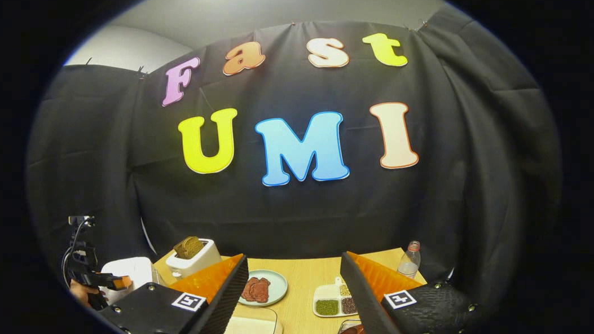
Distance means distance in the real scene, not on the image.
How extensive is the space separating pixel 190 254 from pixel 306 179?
0.49 m

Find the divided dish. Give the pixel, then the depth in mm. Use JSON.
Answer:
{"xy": [333, 302], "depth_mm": 347}

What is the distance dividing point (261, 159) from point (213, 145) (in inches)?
8.82

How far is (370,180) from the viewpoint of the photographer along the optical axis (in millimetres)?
639

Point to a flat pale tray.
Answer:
(251, 332)

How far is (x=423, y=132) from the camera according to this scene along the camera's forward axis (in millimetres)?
612

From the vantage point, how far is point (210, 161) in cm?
69.4

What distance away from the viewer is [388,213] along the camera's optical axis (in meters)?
0.63

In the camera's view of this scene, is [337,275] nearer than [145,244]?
Yes

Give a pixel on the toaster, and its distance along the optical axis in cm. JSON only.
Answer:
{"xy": [193, 255], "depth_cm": 42.1}

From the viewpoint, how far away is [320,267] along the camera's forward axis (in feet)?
1.77

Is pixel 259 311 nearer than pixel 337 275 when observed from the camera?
Yes

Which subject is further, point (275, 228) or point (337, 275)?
point (275, 228)

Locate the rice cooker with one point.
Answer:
(131, 269)

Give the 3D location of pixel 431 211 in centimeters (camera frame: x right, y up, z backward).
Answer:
(55.5, -19.4, -57.2)

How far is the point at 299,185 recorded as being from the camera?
667 mm

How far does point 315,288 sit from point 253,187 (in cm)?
46.9

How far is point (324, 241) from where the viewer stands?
0.65 metres

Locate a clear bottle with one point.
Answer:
(409,262)

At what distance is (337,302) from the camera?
345 mm

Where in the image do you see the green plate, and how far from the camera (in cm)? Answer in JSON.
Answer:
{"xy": [276, 286], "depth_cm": 43.9}

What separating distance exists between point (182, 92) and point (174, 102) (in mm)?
75

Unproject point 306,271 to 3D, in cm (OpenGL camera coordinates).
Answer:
(3.5, -40.1, -52.2)
